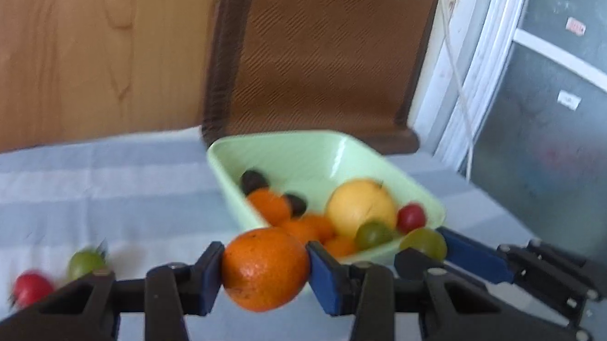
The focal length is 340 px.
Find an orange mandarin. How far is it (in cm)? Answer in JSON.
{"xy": [264, 270], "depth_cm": 13.1}
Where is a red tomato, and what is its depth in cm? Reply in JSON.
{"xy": [30, 288], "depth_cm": 16.5}
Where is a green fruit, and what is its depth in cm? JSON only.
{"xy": [424, 243], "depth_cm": 17.3}
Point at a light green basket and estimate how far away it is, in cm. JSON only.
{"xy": [307, 153], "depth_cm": 36.8}
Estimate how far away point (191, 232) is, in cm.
27.7
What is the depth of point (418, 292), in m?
0.086
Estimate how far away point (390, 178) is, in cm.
33.1
